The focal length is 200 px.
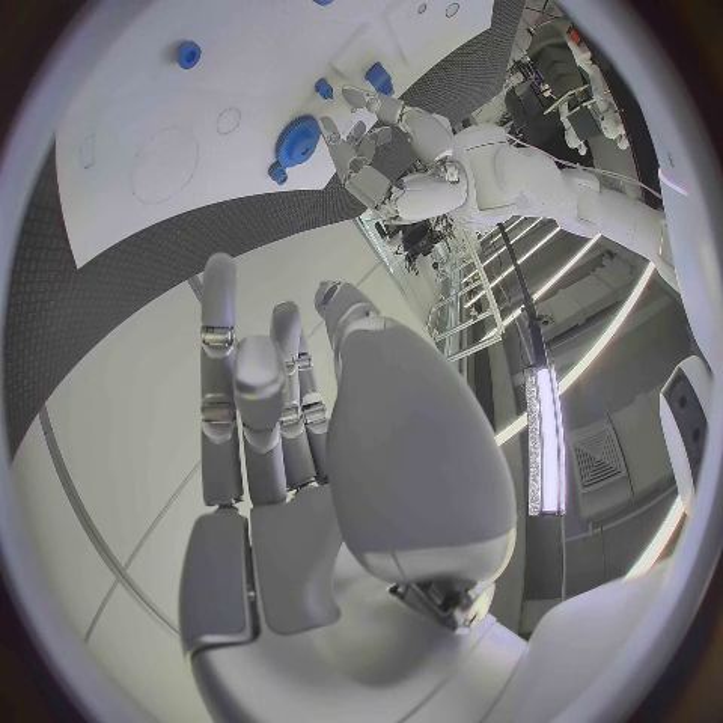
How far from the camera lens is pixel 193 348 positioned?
78.9 centimetres

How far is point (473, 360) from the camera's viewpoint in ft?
7.925

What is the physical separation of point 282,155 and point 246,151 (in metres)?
0.046

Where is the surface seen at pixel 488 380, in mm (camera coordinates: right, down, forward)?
(1607, 195, 2126)

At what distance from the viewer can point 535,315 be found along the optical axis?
0.521 m

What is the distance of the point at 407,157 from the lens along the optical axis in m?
0.459

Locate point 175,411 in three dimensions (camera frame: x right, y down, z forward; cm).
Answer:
(-88.0, 20.3, 74.7)

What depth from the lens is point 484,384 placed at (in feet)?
6.991

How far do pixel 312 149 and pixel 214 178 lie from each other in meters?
0.123

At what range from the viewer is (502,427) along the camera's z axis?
173.1 cm

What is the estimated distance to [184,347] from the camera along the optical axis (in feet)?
2.495

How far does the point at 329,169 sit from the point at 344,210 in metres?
0.261

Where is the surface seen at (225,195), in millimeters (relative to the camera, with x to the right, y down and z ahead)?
(-159, -162, 186)

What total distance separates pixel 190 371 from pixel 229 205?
35.81 inches

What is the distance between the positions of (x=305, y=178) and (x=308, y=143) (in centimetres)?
10.4

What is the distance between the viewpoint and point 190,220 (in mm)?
171

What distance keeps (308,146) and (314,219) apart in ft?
0.911

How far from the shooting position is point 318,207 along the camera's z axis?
1.359 ft
